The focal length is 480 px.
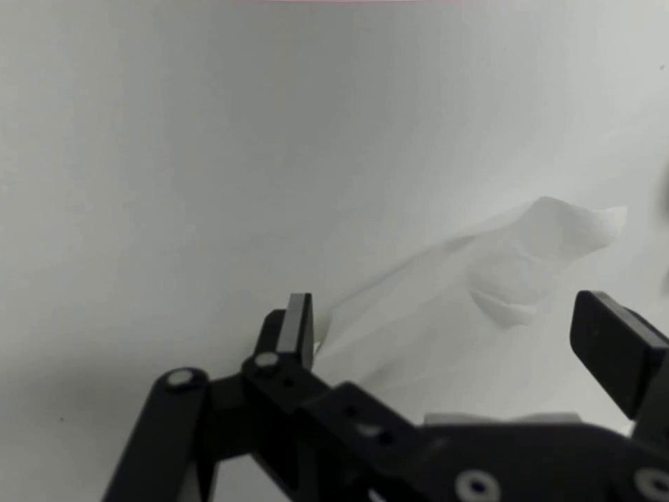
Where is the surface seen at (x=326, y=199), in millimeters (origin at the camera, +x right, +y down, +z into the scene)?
(-3, -21, 200)

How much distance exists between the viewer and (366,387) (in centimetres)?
29.0

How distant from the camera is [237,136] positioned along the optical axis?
0.552 feet

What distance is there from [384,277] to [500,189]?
0.08 metres

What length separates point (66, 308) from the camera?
0.579 feet

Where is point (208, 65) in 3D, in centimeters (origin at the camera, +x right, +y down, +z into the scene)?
(-4.0, -5.9, 15.1)

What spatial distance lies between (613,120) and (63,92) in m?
0.26

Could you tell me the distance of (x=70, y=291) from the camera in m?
0.17

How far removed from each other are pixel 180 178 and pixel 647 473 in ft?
0.50

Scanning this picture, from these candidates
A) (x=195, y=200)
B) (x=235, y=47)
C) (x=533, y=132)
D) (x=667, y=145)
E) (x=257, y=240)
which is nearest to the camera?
(x=235, y=47)

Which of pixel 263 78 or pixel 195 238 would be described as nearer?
pixel 263 78

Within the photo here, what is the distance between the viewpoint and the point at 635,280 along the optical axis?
14.90 inches

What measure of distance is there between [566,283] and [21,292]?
12.48 inches

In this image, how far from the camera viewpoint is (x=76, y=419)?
0.21m

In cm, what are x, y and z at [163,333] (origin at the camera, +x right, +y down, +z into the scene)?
(-7.2, 3.5, 20.2)

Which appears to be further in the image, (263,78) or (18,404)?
(18,404)

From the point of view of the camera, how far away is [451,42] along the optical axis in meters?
0.18

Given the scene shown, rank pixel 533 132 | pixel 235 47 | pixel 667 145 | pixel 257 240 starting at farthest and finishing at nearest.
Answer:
pixel 667 145 → pixel 533 132 → pixel 257 240 → pixel 235 47

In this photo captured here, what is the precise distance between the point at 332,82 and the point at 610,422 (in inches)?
22.73

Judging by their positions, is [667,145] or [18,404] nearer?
[18,404]

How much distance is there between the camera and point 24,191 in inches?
5.84

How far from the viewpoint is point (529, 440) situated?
81mm

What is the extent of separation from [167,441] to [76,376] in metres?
0.13
